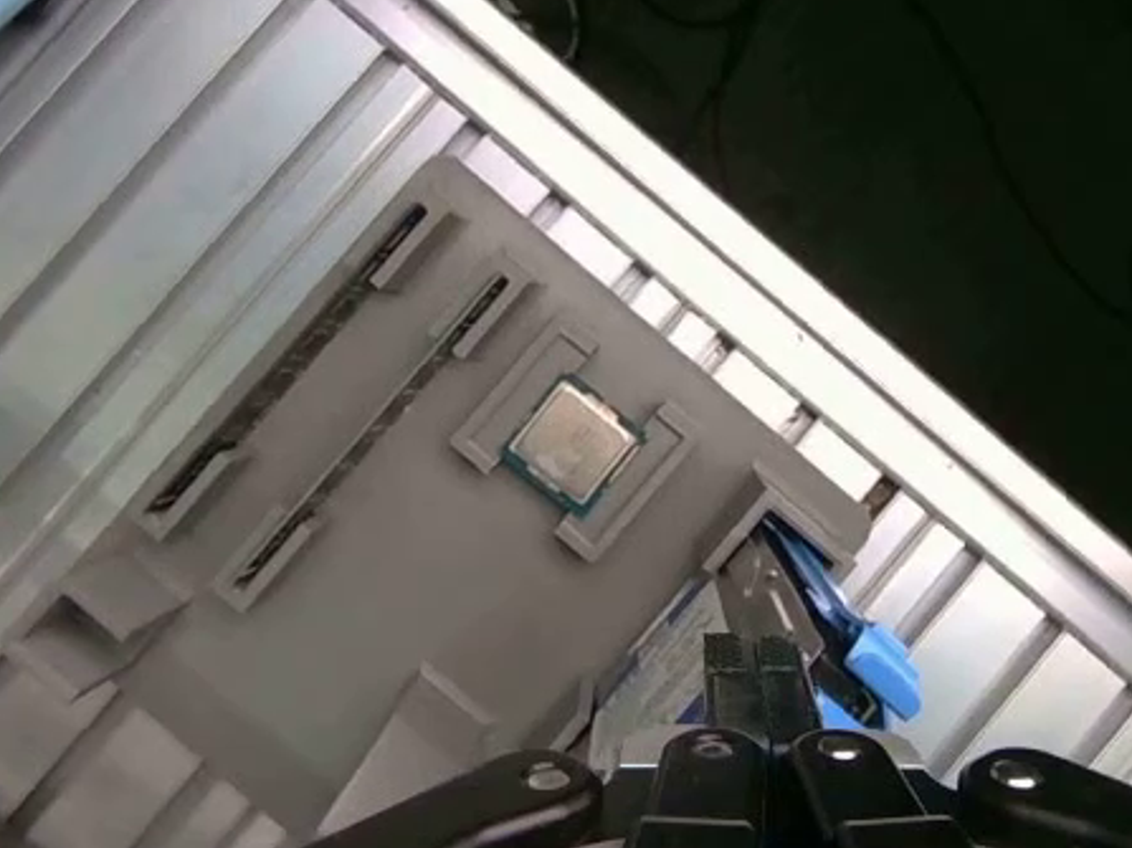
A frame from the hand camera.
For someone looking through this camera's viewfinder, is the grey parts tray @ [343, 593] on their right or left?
left

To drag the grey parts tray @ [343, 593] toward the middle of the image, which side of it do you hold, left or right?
right

